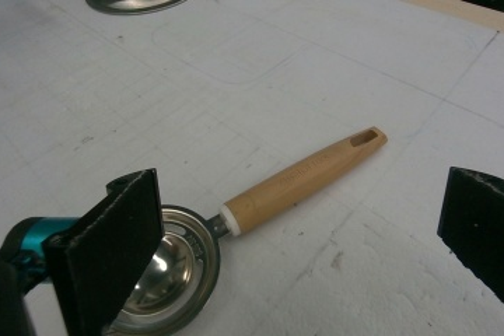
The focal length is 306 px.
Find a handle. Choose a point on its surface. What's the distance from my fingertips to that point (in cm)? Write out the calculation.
Where the fingertips would meet: pixel (290, 185), depth ≈ 11.2 cm
Handle: pixel (307, 179), depth ≈ 18.1 cm
Forward = object depth - fingertip depth = 18.1 - 11.2 = 6.9 cm
Right of the fingertips ≈ 1.5 cm
Down from the fingertips ≈ 0.1 cm
Distance = sqrt(forward^2 + right^2 + down^2) = sqrt(6.9^2 + 1.5^2 + 0.1^2) = 7.1 cm
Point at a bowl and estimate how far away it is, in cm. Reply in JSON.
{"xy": [162, 276], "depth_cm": 14.9}
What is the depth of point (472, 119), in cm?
22.4
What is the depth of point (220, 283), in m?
0.16
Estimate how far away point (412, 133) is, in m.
0.22
